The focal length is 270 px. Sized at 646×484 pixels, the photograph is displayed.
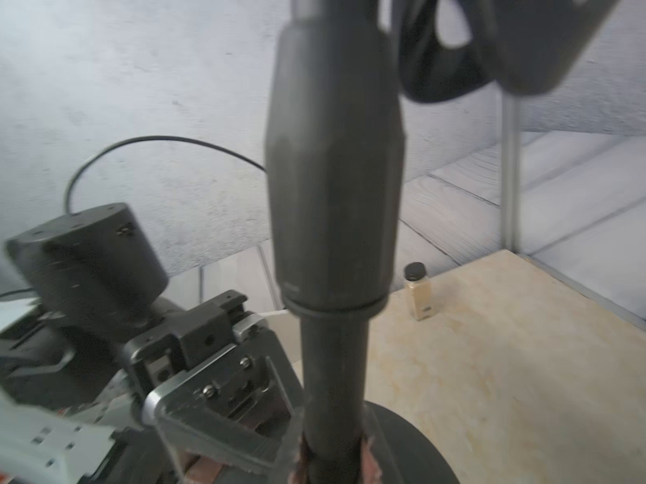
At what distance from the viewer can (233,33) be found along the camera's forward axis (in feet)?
1.44

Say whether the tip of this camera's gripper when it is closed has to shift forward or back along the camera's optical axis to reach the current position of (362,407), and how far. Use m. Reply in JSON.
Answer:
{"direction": "back", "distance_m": 0.024}

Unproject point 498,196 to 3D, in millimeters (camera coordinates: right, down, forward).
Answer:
(412, -98, 621)

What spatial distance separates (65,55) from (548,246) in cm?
89.1

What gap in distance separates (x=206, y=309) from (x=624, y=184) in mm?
581

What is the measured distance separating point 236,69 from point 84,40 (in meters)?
0.21

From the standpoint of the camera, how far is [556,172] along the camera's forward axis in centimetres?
49.0

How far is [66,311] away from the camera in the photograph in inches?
6.47

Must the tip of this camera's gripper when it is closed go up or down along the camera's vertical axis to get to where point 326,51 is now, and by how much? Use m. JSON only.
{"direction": "up", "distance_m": 0.082}

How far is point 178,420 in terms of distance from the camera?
120 millimetres

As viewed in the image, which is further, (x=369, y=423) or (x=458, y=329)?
(x=458, y=329)

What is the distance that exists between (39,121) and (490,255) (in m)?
0.89

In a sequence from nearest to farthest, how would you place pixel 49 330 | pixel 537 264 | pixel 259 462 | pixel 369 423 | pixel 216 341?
pixel 369 423
pixel 259 462
pixel 216 341
pixel 49 330
pixel 537 264

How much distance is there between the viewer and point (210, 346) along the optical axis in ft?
0.49

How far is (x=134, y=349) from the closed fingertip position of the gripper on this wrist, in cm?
10.4

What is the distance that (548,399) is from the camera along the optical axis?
348 millimetres

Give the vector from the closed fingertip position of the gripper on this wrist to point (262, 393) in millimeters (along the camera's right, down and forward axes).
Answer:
(-40, 26, 62)

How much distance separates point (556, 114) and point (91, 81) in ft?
2.47

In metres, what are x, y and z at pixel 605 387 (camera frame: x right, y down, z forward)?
(0.383, 0.184, 0.339)

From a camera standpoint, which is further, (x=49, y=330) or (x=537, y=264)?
(x=537, y=264)

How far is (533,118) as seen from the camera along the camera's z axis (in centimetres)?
50.9

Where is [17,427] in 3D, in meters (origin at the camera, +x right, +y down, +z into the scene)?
(-0.313, 0.177, 0.282)

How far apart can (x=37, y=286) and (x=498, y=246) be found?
0.79 meters

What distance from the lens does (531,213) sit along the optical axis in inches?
22.31

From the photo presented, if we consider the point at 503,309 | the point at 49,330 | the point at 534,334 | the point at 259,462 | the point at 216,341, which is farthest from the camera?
the point at 503,309

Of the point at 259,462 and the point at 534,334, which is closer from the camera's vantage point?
the point at 259,462

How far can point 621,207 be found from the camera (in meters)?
0.40
